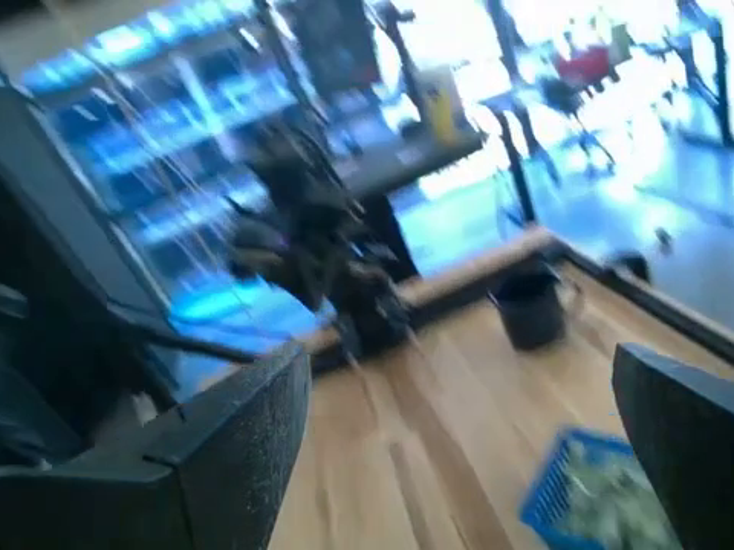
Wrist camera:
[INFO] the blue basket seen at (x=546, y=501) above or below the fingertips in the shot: below
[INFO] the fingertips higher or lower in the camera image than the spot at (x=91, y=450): higher
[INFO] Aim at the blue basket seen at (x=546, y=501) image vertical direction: down
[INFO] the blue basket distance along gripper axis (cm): 26.5
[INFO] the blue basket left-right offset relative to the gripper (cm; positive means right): 10.7
